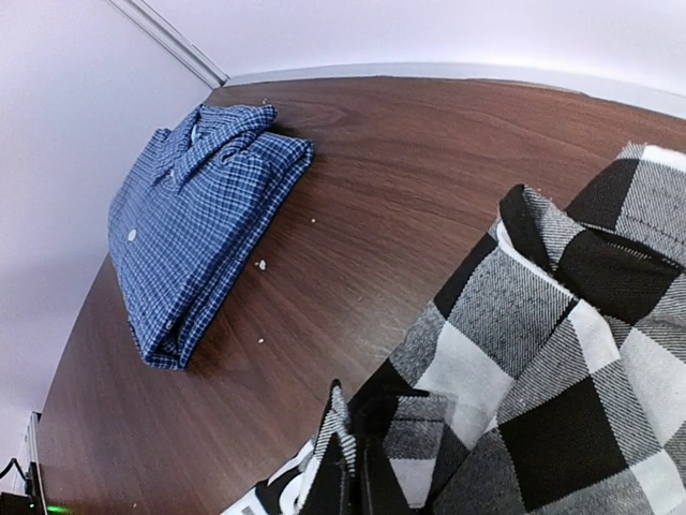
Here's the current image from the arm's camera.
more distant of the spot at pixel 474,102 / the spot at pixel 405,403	spot at pixel 474,102
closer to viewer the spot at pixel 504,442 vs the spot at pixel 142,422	spot at pixel 504,442
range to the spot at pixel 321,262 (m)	0.217
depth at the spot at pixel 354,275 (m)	0.200
